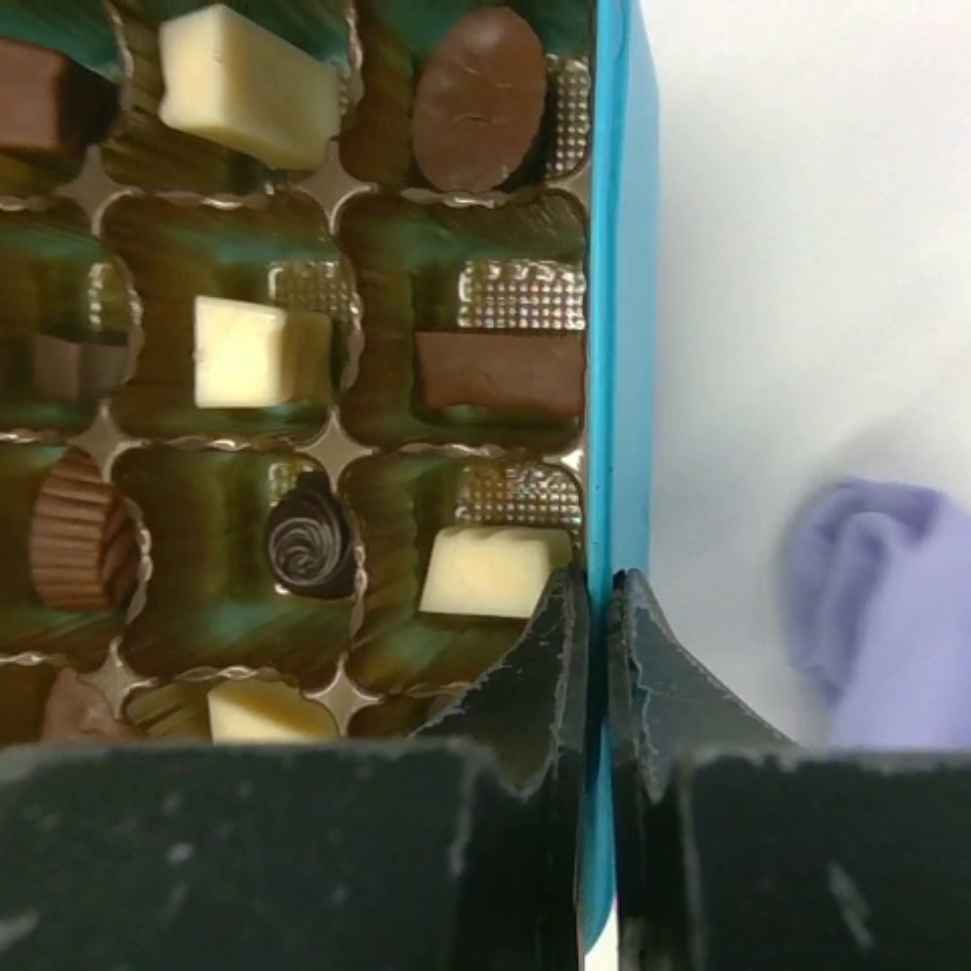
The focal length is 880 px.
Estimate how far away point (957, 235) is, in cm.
28.3
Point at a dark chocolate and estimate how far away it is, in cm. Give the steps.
Position in the image: (480, 96)
Edges: (415, 90), (543, 111)
Size in pixels = √((543 − 415)² + (111 − 90)²) = 130 px
Real size ≈ 2.6 cm
Distance = focal length × real size ÷ size in pixels = 880 × 2.6 ÷ 130 = 17.6 cm
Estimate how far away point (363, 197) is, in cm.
17.4
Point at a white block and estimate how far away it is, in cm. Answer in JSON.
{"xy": [247, 90], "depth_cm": 16.3}
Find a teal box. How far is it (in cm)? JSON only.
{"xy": [51, 243], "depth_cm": 18.0}
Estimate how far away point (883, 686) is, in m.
0.212
